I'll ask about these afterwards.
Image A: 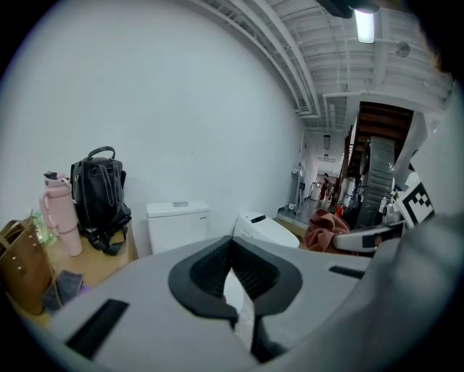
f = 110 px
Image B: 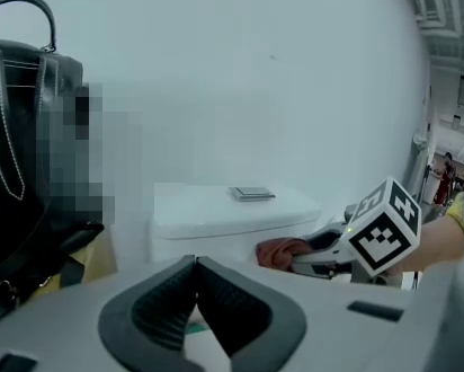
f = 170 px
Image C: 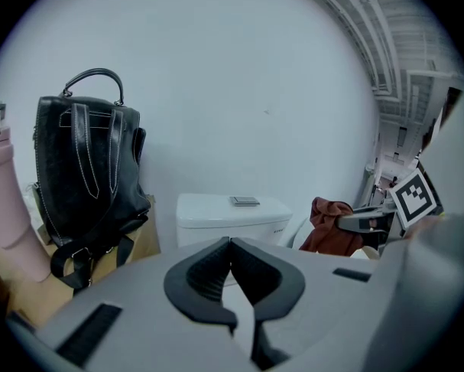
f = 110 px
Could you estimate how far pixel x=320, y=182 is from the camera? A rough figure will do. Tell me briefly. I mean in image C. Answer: 718 mm.
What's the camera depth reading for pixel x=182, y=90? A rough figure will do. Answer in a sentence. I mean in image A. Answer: It's 579 mm away.
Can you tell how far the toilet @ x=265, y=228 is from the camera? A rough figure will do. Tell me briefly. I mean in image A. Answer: Estimated at 1006 mm.
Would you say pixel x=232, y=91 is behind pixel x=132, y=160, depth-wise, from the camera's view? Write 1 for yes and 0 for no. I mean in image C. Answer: 1
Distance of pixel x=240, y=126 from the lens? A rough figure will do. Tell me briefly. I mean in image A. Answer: Roughly 1004 mm.
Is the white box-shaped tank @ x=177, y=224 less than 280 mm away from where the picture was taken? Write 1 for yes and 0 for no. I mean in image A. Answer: 0
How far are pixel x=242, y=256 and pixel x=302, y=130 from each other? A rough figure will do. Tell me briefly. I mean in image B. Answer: Around 438 mm.
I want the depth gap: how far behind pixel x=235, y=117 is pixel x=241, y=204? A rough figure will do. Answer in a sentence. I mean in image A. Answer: Pixel x=241, y=204 is 277 mm farther back.
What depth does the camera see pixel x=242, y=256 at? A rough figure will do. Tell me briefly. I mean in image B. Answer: Roughly 300 mm.
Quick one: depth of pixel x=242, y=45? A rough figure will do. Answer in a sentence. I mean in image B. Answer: I'd estimate 347 mm.
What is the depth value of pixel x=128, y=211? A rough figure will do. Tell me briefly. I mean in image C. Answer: Roughly 220 mm from the viewpoint.
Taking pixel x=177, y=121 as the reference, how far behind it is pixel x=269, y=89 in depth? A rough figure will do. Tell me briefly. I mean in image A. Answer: Roughly 635 mm.
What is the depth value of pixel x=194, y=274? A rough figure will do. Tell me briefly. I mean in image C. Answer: 62 mm or so.
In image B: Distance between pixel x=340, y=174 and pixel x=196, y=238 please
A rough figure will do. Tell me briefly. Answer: Around 768 mm, point to point.
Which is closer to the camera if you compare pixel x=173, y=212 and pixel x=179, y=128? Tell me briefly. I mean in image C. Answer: Going with pixel x=179, y=128.
